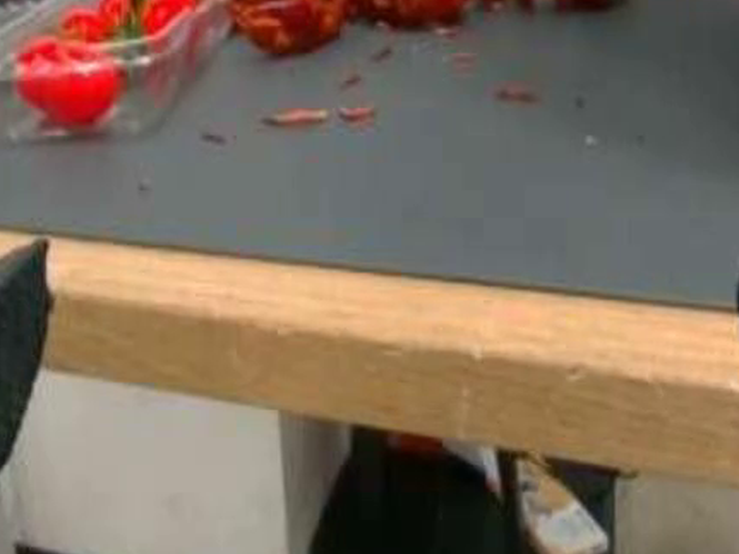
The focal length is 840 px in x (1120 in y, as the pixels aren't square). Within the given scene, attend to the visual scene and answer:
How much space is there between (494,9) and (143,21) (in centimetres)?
24.4

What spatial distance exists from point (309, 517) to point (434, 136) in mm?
957

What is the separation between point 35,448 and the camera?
4.110 feet

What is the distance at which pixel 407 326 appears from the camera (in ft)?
0.795

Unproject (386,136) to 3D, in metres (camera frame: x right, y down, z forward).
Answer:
(0.007, -0.047, 0.370)

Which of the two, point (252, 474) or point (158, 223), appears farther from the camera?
point (252, 474)

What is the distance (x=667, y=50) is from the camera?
1.546 ft

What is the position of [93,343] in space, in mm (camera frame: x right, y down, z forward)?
(-89, 16, 264)

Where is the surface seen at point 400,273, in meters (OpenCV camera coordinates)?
(0.009, -0.001, 0.267)

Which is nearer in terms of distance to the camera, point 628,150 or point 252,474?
point 628,150

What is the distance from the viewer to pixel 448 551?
4.180ft

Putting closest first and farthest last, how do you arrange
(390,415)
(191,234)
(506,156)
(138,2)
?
(390,415)
(191,234)
(506,156)
(138,2)

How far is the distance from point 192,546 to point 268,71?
2.886ft

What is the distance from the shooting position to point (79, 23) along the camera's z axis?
1.479 feet

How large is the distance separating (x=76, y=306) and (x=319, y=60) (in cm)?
24.6

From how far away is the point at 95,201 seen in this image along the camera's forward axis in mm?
322

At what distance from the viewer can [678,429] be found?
0.221m

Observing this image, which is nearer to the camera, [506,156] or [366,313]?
[366,313]

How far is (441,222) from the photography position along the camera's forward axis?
0.969 feet

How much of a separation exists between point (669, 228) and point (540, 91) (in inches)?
5.53

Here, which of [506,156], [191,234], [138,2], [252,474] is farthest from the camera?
[252,474]

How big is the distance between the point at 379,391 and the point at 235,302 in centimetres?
5.0

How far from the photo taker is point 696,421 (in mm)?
219
